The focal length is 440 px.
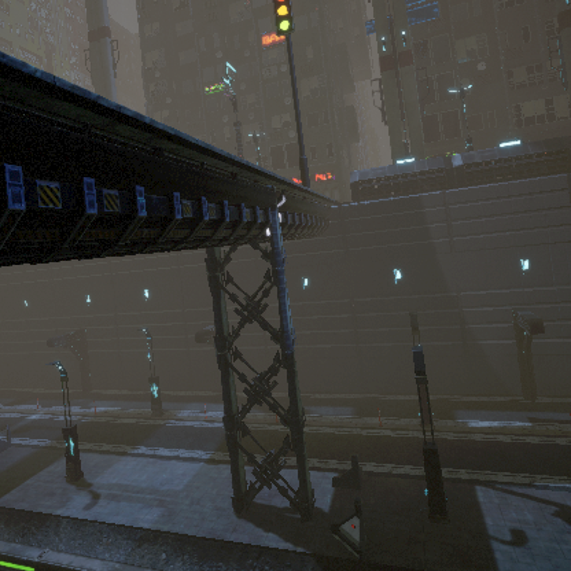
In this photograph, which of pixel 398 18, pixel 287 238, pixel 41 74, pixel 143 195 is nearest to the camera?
pixel 41 74

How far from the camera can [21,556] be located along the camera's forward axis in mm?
16199

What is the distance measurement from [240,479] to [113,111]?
50.5ft

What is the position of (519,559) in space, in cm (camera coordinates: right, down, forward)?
(664, 781, 1491)

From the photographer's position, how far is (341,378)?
29.7 metres

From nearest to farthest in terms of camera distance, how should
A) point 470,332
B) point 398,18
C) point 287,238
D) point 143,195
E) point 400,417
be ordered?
point 143,195, point 287,238, point 400,417, point 470,332, point 398,18

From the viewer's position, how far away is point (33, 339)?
35.7 metres

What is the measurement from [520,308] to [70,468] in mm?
24609

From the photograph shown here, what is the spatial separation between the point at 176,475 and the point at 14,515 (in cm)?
690

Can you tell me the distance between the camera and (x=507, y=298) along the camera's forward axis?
2666 cm

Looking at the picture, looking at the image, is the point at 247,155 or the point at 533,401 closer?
the point at 533,401

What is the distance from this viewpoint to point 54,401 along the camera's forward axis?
107ft

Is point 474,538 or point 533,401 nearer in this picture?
point 474,538

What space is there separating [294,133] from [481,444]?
27.0 m

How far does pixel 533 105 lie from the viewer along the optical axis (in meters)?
34.9

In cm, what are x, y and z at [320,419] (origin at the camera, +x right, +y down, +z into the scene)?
(175, 724, 2597)

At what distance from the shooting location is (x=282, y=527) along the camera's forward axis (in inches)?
658

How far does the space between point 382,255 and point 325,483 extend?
1376cm

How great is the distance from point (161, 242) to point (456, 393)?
2367 cm

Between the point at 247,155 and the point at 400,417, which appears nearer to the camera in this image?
the point at 400,417

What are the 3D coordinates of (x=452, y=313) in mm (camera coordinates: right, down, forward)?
(9478, 1404, 27441)

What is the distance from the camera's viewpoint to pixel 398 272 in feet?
91.5

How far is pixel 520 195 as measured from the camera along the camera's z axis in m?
25.9
